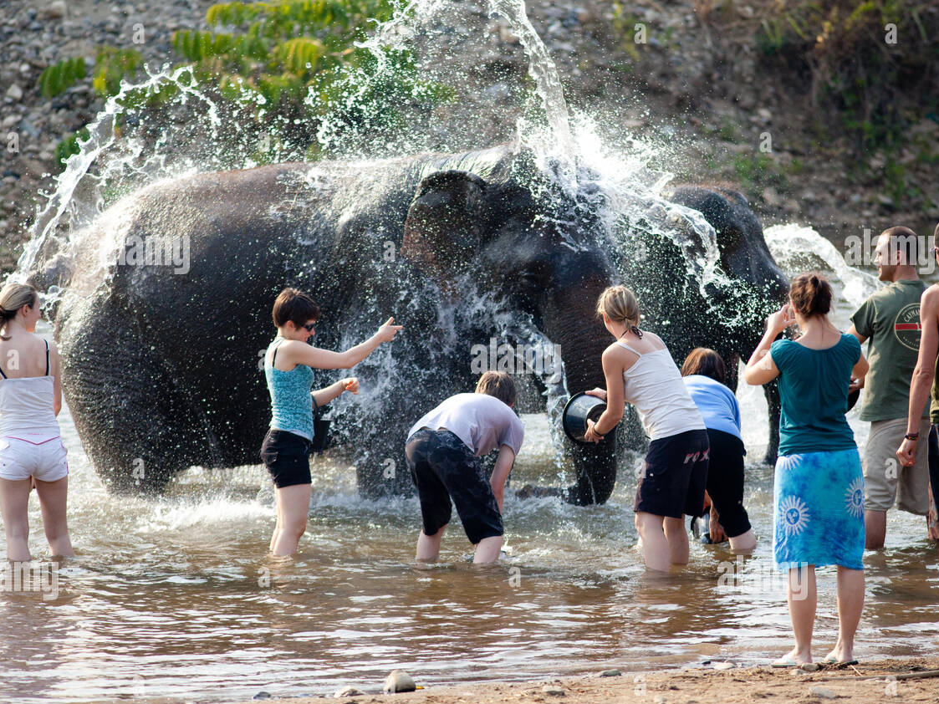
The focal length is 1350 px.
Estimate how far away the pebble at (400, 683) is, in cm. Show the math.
Edges: (383, 685), (416, 685)
True size ≈ 12.0 cm
Size in pixels = 416 − 383 = 33 px
Depth = focal length × true size / size in pixels = 1350 × 12.0 / 33 = 490.9 cm
